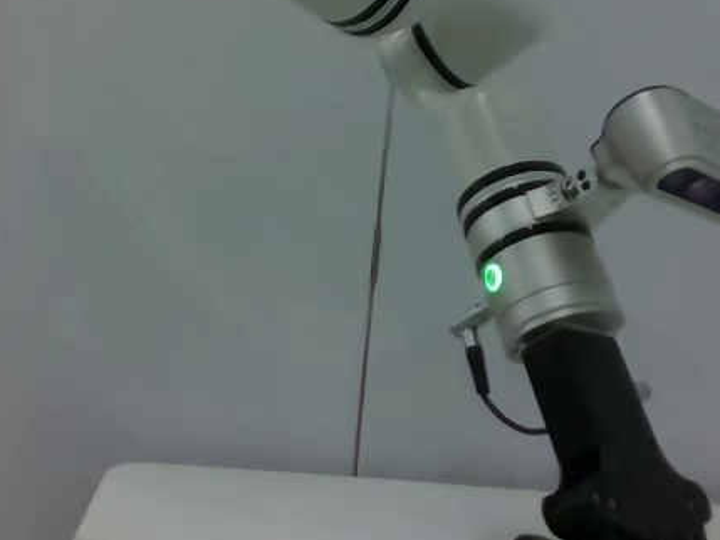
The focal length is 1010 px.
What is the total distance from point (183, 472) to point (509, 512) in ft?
0.79

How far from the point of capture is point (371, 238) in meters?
0.77

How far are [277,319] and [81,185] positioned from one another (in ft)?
0.58

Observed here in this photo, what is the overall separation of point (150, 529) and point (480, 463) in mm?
282

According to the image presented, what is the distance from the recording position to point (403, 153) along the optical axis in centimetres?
75.5

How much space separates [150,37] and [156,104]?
0.158 feet

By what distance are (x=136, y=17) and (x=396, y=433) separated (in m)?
0.37

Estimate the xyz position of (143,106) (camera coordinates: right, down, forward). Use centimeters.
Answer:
(-15.7, -11.9, 72.9)

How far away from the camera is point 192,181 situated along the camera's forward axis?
2.439 ft

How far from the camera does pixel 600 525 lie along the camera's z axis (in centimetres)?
44.7

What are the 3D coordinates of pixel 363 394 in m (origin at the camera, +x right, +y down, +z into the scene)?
(0.002, 0.097, 0.790)

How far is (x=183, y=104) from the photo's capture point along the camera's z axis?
73.2cm

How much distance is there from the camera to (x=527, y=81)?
0.75 m

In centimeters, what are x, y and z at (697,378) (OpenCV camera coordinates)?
(26.1, 8.4, 81.6)

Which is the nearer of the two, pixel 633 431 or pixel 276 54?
pixel 633 431

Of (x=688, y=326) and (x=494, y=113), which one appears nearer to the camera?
(x=494, y=113)

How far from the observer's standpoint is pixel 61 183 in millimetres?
734

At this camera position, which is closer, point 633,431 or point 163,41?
point 633,431

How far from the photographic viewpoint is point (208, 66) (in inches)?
28.66

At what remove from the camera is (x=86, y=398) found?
30.24 inches

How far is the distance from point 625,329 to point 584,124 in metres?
0.16
